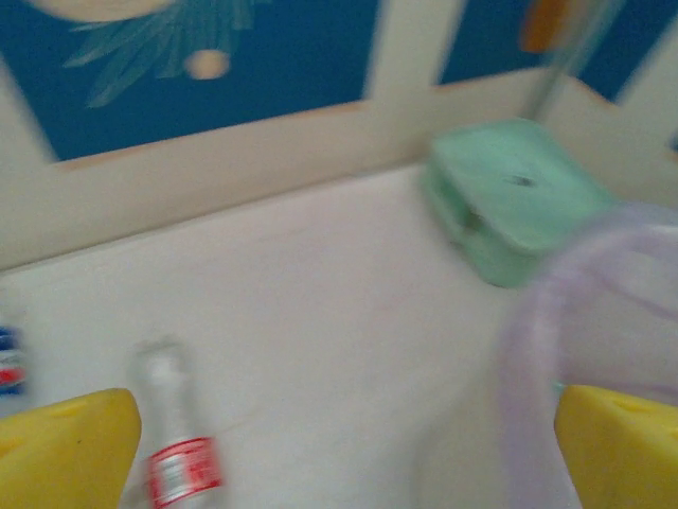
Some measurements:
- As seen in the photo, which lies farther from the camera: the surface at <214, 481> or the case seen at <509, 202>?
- the case seen at <509, 202>
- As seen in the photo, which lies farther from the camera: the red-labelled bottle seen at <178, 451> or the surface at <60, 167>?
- the surface at <60, 167>
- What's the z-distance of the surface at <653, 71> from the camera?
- around 64.2 cm
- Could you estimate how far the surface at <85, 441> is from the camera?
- around 7.7 cm
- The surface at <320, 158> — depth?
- around 67.0 cm
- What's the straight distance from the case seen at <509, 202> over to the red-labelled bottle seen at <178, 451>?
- around 50.5 cm
